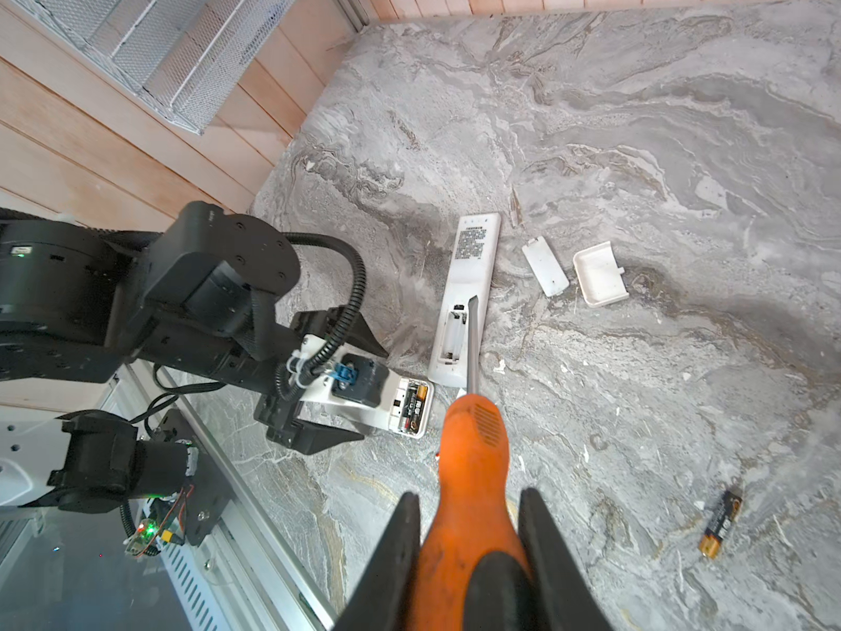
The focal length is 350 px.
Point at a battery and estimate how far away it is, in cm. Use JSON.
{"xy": [726, 509], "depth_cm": 24.0}
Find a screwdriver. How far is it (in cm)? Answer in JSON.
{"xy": [471, 527], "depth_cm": 7.8}
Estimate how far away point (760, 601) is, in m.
0.223
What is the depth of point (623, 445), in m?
0.282
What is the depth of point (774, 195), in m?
0.298
